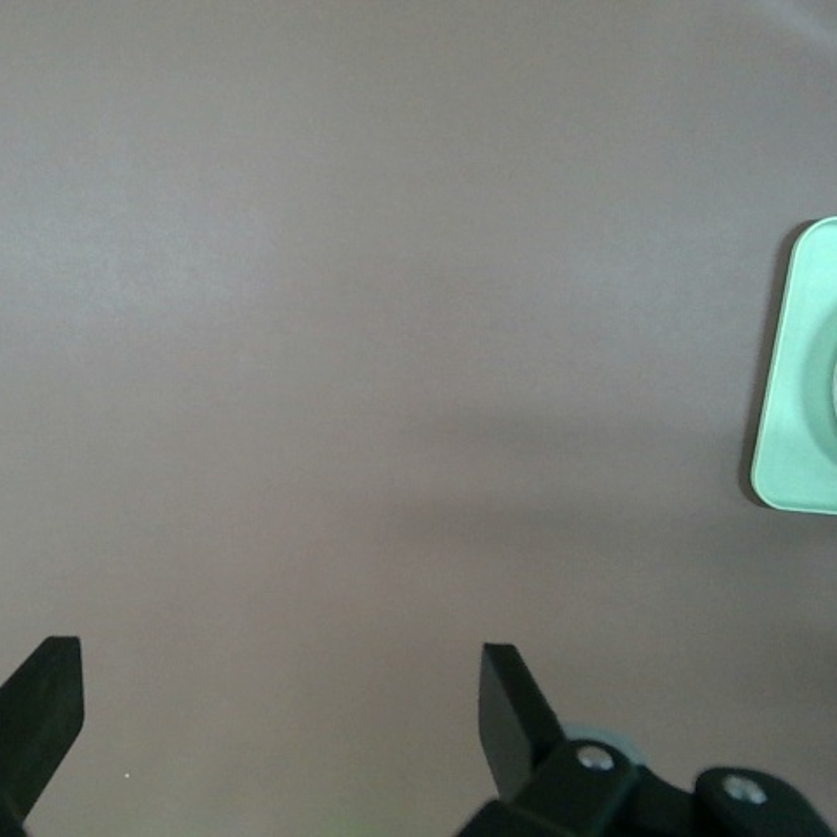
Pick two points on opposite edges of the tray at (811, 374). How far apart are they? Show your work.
Actual span ≈ 26.1 cm
Edge pixels: (814, 225), (814, 511)
Apparent span = 511 - 225 = 286 px
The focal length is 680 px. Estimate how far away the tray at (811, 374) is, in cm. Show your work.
Depth = focal length * actual span / apparent span = 680 * 26.1 / 286 = 62.1 cm
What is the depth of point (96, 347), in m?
0.614
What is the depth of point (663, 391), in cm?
61.9
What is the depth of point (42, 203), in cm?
59.7
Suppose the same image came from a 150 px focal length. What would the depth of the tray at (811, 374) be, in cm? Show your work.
Depth = focal length * actual span / apparent span = 150 * 26.1 / 286 = 13.7 cm
